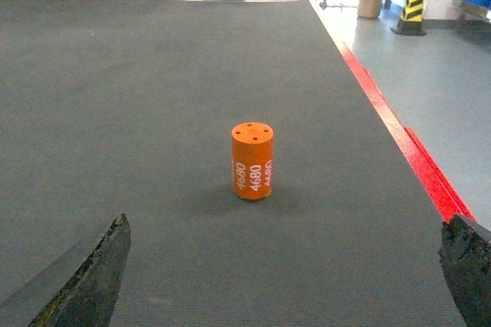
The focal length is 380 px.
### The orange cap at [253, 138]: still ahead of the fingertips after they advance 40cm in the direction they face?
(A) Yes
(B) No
(B)

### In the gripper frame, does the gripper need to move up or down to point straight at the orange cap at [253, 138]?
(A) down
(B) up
(A)

